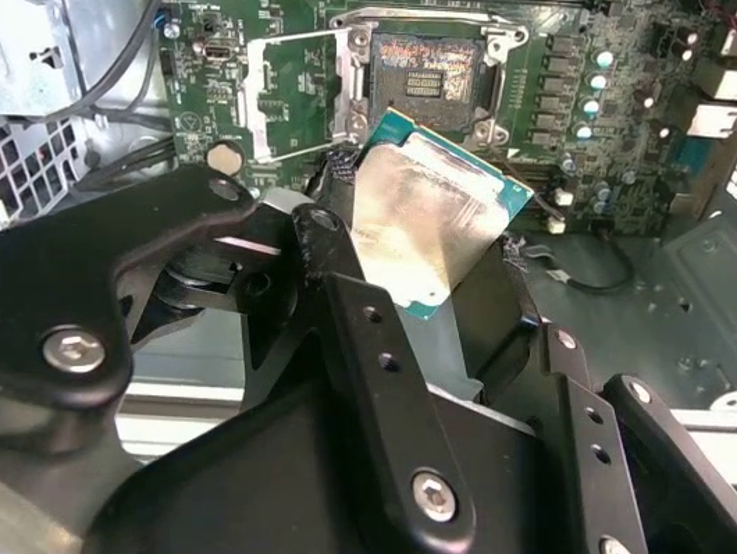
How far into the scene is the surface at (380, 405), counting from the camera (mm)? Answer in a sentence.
In camera coordinates, the surface at (380, 405) has a depth of 71 mm.
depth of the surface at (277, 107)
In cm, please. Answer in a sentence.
The camera is separated from the surface at (277, 107) by 30.9 cm.
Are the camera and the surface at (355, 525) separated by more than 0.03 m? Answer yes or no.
yes
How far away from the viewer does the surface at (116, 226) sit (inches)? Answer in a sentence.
The estimated depth of the surface at (116, 226) from the camera is 3.2 in.
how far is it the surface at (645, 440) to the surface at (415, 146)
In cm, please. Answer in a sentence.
A string stretched from the surface at (645, 440) to the surface at (415, 146) would measure 8.0 cm.
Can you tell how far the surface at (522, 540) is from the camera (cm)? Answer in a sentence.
The camera is separated from the surface at (522, 540) by 7.1 cm.
